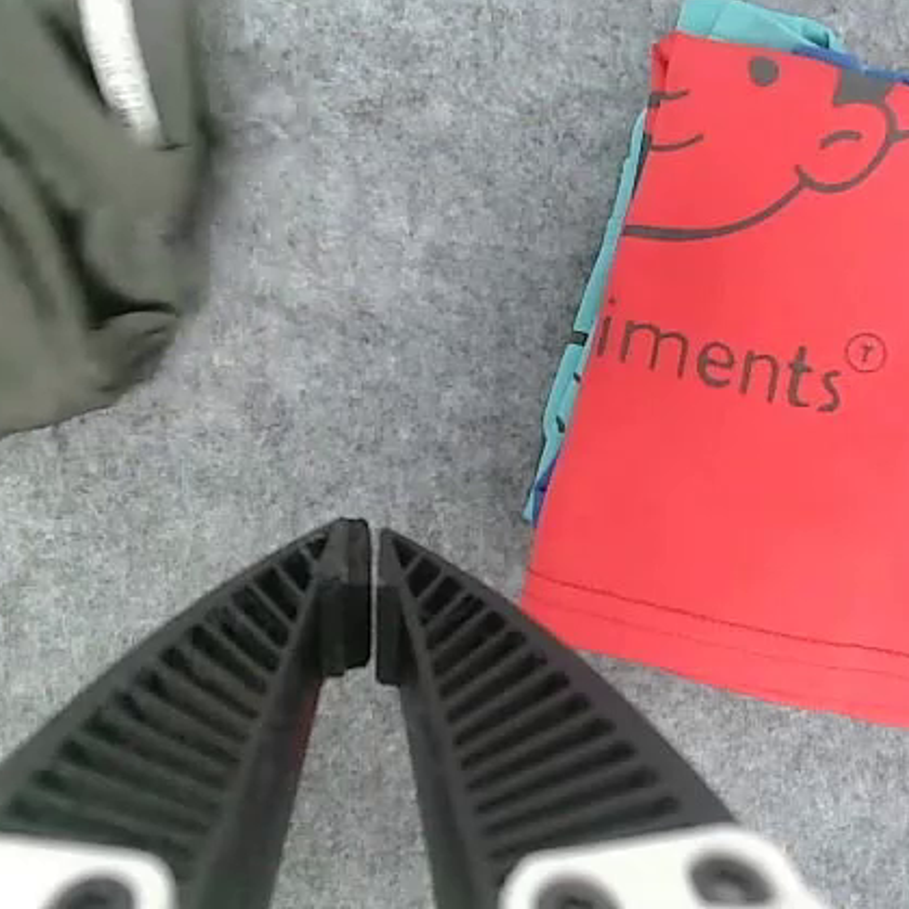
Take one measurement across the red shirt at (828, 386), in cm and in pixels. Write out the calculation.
Actual size ≈ 17.4 cm
Edge pixels: (759, 696), (899, 73)
Size in the image = √((899 − 759)² + (696 − 73)²) = 639 px
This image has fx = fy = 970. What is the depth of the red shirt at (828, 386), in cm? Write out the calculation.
Distance = focal length × actual size ÷ size in the image = 970 × 17.4 ÷ 639 = 26.4 cm
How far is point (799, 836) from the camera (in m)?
0.318
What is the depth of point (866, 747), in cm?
32.4
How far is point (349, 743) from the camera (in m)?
0.294
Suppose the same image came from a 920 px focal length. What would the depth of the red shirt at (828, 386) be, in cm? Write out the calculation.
Distance = focal length × actual size ÷ size in the image = 920 × 17.4 ÷ 639 = 25.1 cm
